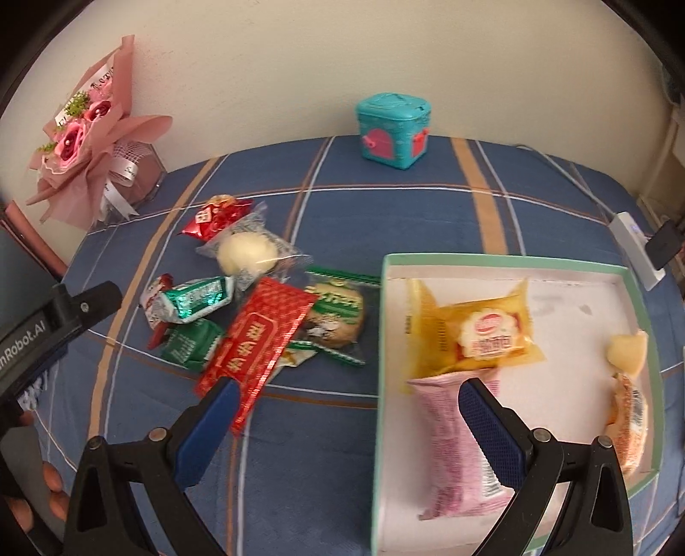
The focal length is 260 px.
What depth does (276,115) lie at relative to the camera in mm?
336

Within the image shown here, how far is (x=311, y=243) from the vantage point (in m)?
0.25

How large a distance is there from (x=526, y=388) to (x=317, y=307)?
172 mm

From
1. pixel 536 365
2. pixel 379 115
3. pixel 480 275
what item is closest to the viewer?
pixel 536 365

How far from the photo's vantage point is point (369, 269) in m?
0.22

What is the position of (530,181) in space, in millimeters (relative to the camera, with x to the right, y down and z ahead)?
(246, -160, 264)

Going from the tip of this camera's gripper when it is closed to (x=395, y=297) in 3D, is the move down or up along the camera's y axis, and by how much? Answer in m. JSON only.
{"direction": "up", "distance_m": 0.039}

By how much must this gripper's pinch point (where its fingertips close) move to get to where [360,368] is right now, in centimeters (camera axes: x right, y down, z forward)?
(0.9, 1.3, 5.8)

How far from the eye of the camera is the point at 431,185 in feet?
0.89

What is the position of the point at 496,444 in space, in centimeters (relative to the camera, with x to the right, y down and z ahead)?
(4.9, 4.7, 6.7)

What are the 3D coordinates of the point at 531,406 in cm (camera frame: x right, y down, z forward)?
(13.9, 8.0, 15.1)

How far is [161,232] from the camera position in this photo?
307 millimetres

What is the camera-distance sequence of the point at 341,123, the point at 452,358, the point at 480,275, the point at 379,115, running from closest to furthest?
the point at 452,358 → the point at 480,275 → the point at 379,115 → the point at 341,123

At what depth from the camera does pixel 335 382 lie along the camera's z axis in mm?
185

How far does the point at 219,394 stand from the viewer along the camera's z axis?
0.08 metres

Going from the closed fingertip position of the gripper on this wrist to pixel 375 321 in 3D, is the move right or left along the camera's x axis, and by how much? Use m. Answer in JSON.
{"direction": "right", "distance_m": 0.021}

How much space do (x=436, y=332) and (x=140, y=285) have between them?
34.3 centimetres

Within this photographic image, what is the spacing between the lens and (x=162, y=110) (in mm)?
295

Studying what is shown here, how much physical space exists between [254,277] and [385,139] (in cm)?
21.8

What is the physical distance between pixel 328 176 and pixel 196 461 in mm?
316

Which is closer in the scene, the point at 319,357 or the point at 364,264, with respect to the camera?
the point at 319,357

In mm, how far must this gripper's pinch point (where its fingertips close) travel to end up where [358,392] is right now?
58

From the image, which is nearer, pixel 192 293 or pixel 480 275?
pixel 192 293

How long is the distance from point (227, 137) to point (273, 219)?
0.26 m

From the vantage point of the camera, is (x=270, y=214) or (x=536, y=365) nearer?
(x=536, y=365)

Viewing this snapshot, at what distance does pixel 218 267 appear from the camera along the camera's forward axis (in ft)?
0.83

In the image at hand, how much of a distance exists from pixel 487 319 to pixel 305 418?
5.48 inches
